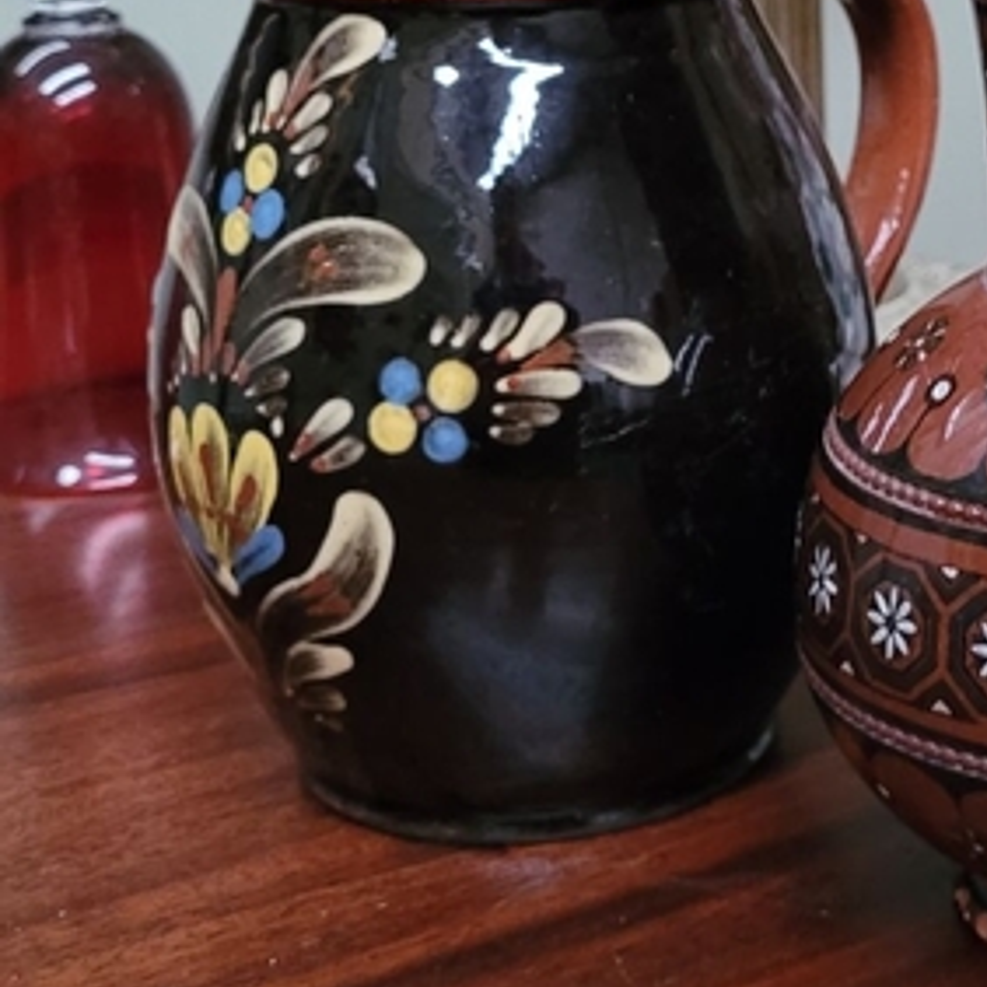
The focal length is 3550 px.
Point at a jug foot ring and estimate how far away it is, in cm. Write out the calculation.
Location: (537, 817)
Edge pixels: (323, 806), (764, 757)
Size in pixels = √((764 - 323)² + (806 - 757)²) = 444 px
Real size ≈ 8.2 cm
Depth = focal length × real size / size in pixels = 3550 × 8.2 / 444 = 65.6 cm
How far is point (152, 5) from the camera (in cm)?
96.9
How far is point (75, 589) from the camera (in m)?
0.777
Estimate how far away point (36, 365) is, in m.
0.858
